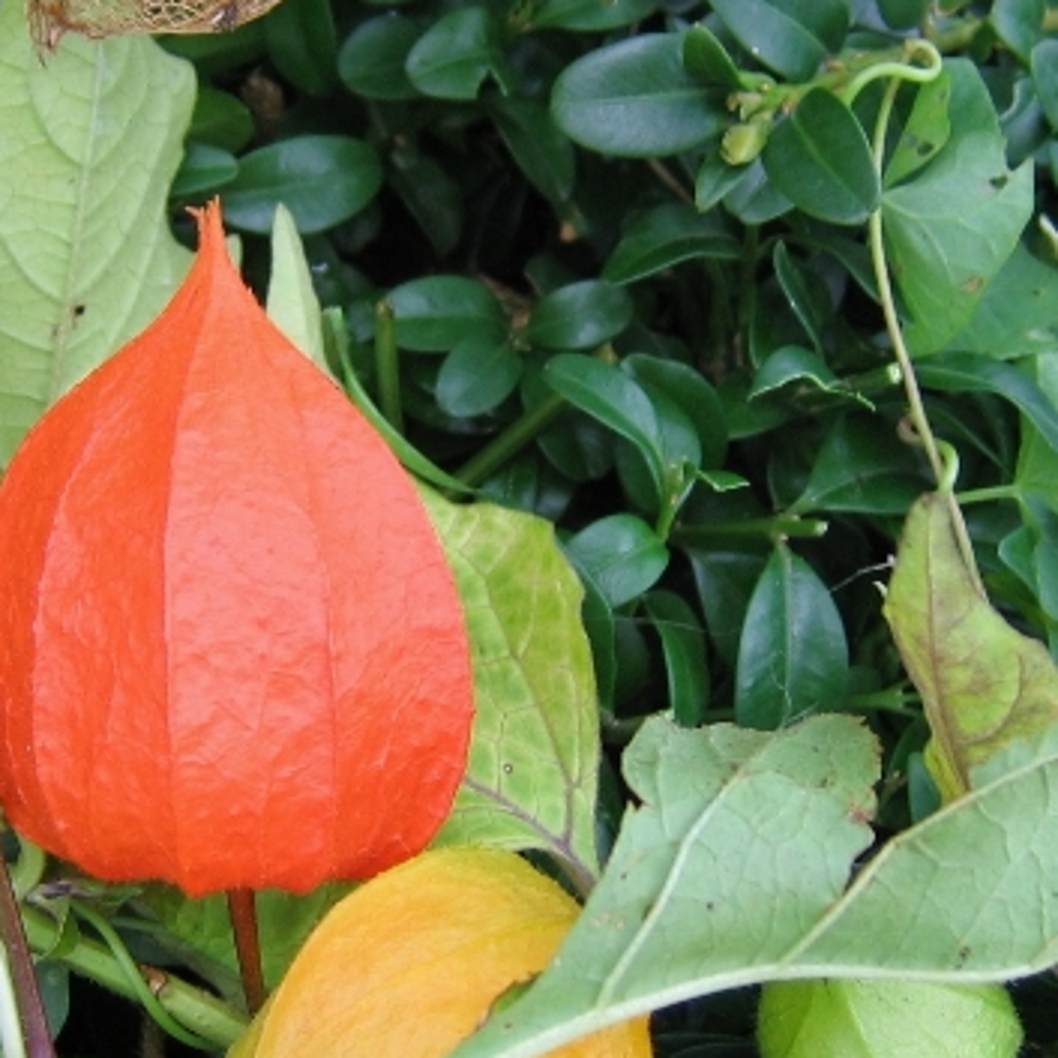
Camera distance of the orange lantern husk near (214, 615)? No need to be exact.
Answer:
225 millimetres.
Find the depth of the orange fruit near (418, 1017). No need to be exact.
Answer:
227 millimetres.
